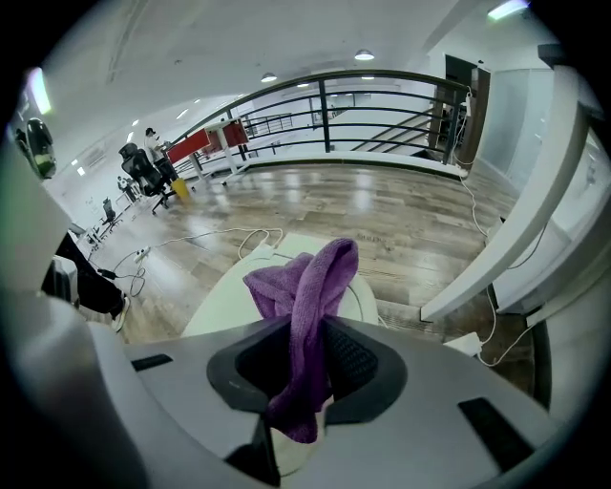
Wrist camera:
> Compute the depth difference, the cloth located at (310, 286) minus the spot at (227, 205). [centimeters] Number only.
-114.6
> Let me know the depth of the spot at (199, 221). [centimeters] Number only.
117.1
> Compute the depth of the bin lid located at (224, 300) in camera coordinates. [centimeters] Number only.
15.8
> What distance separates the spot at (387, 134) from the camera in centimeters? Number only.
218.2
